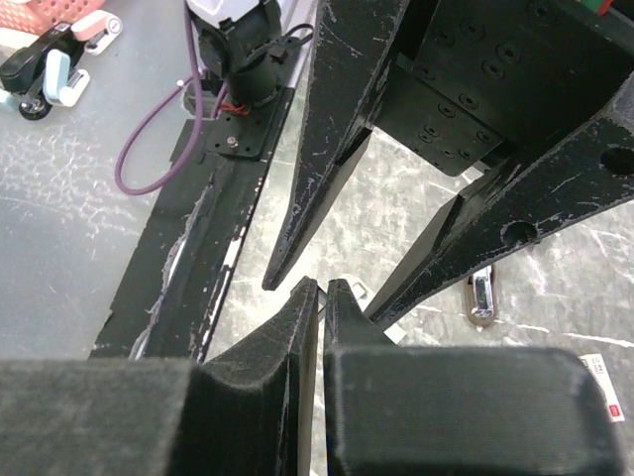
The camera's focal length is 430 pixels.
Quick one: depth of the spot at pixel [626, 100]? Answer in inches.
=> approximately 3.1 in
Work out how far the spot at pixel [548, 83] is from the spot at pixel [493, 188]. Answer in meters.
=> approximately 0.031 m
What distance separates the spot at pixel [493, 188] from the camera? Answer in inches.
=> approximately 4.6 in
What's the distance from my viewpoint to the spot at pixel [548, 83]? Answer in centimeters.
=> approximately 9.6 cm
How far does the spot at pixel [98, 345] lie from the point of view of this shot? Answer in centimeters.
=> approximately 45.1 cm
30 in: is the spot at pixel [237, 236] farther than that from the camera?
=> no
